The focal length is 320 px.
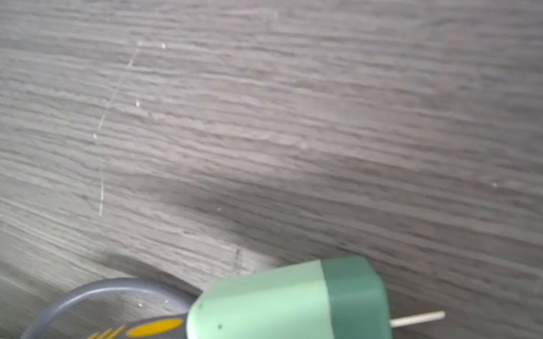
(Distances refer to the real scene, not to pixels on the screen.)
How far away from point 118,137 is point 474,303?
0.401 feet

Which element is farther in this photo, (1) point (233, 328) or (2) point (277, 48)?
(2) point (277, 48)

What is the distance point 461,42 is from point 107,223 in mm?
126

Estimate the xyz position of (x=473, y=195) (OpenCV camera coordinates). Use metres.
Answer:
(0.050, 0.006, 0.074)

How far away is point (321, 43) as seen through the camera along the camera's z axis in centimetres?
8.9

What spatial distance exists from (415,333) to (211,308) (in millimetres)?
56

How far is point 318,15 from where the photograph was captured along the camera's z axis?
9.0cm

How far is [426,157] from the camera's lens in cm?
7.9

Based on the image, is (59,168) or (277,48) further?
(59,168)

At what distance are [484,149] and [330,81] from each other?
4.2 cm

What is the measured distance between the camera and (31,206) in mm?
145

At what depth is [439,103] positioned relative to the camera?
7.8 cm

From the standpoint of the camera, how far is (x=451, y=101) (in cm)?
7.6

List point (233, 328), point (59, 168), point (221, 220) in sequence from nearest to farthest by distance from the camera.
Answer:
1. point (233, 328)
2. point (221, 220)
3. point (59, 168)

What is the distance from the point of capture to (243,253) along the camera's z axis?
10.3 centimetres

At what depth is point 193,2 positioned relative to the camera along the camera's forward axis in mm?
105

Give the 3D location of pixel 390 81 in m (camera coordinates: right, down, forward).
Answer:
(0.030, -0.020, 0.082)

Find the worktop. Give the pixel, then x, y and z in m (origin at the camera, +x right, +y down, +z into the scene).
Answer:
[463,126], at (0.047, -0.010, 0.075)
